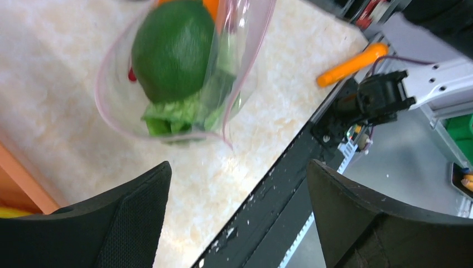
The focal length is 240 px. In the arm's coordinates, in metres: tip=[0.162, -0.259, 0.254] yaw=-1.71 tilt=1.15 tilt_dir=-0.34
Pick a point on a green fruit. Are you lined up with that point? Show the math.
Green fruit: pixel (173, 50)
Going straight down, the gripper lands at: (173, 181)
Error right in the picture ≈ -0.044 m
Error up in the picture ≈ 0.082 m
Picture right, in the arm's axes = (cos(yaw), sin(yaw)) = (cos(-1.71), sin(-1.71)) = (-0.139, -0.990)
Picture up, in the arm's axes = (-sin(yaw), cos(yaw)) = (0.990, -0.139)
Move = error right · picture right + error up · picture up = -0.044 · (-0.139, -0.990) + 0.082 · (0.990, -0.139) = (0.087, 0.032) m
New position = tip + move = (0.162, -0.259) + (0.087, 0.032) = (0.249, -0.227) m
Distance to move = √(0.087² + 0.032²) = 0.093 m
Lined up (within 0.02 m)? 0.093 ≥ 0.02, so no
